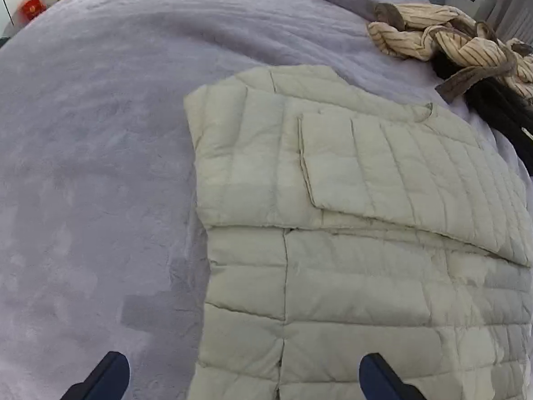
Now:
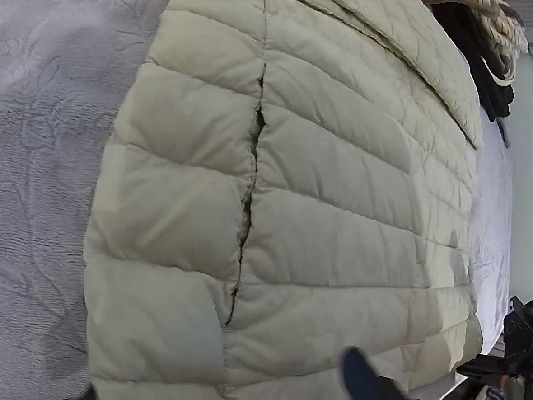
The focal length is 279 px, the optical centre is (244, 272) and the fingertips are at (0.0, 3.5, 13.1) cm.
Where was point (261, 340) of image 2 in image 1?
out of view
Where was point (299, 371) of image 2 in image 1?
out of view
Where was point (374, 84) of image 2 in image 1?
[394, 301]
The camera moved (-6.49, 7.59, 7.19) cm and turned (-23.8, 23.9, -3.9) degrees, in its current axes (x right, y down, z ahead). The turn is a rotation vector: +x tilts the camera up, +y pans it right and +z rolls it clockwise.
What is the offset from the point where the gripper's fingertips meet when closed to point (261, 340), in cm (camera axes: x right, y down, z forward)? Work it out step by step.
In image 1: out of view, so can't triangulate
Depth ≈ 11.6 cm
Right of the camera = (x − centre x) × depth / focal length = (261 − 244) × 11.6 / 279 = 0.7 cm
Down from the camera = (y − centre y) × depth / focal length = (340 − 272) × 11.6 / 279 = 2.8 cm
From the fingertips = (right, down, depth) − fingertips = (0.7, 2.8, 11.6) − (0.0, 3.5, 13.1) = (0.7, -0.7, -1.5) cm
Would the fingertips close on that exact spot? yes
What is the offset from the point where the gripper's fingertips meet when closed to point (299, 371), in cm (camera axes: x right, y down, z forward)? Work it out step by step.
In image 1: out of view, so can't triangulate
Depth ≈ 12.6 cm
Right of the camera ≈ 2.6 cm
Down from the camera ≈ 4.7 cm
From the fingertips = (right, down, depth) − fingertips = (2.6, 4.7, 12.6) − (0.0, 3.5, 13.1) = (2.6, 1.2, -0.5) cm
Would the fingertips close on that exact spot? maybe
